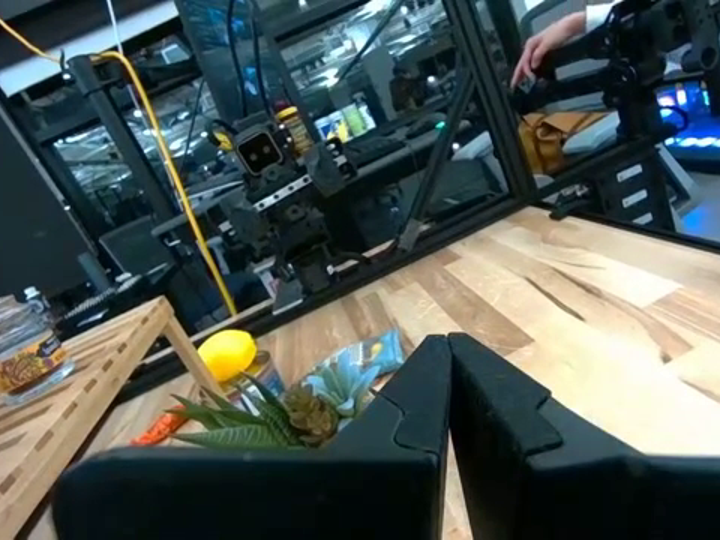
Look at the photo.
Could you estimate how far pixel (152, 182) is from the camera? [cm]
115.1 cm
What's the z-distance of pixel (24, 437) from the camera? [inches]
10.4 in
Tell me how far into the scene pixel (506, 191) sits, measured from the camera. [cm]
79.7 cm
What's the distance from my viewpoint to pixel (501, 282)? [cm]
56.4 cm
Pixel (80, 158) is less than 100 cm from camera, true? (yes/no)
No
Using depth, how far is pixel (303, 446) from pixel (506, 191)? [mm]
614 mm
